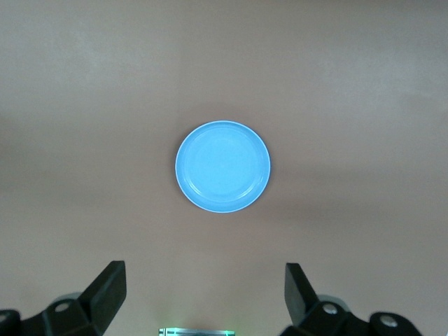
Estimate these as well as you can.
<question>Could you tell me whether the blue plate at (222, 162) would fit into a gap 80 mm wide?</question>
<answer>no</answer>
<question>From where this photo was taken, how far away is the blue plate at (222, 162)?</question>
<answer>about 582 mm</answer>
